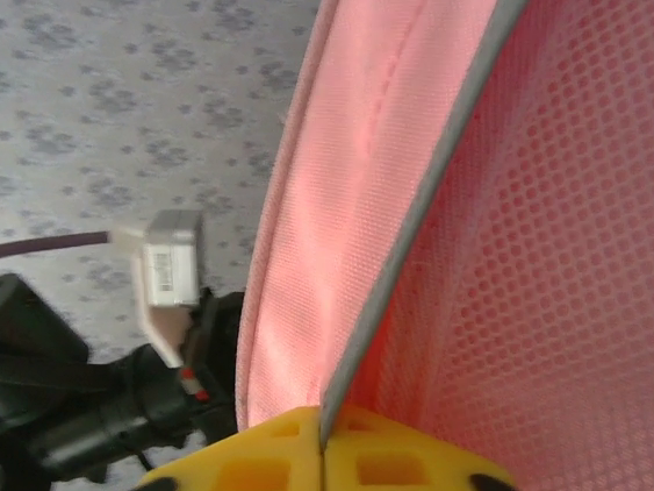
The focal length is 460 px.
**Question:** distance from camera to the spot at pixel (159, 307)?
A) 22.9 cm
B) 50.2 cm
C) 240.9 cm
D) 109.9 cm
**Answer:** A

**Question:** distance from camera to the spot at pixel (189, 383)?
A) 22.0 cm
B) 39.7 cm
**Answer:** A

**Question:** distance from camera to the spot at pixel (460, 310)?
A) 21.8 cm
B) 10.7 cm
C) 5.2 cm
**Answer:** B

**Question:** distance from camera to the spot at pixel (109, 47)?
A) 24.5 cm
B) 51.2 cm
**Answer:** B

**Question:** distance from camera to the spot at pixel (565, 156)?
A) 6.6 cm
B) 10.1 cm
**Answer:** B

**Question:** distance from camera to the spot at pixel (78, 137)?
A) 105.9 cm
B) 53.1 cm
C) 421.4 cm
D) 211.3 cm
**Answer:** B

